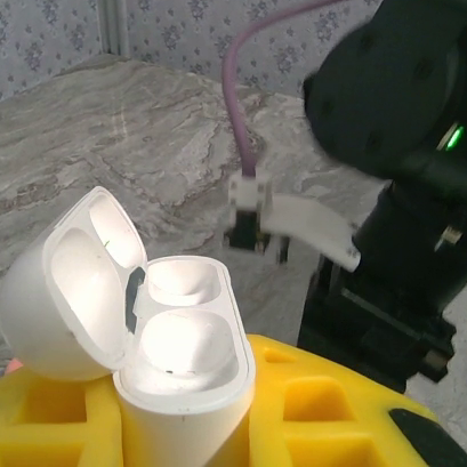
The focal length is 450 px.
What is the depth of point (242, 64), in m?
0.817
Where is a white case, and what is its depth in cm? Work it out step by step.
Pixel: (80, 315)
Endpoints: (34, 241), (244, 414)
Span in pixels = √((244 − 34)² + (414 − 241)²) = 272 px
Physical span ≈ 3.8 cm
Depth = focal length × physical span / span in pixels = 450 × 3.8 / 272 = 6.3 cm
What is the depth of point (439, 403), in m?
0.318
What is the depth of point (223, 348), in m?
0.073
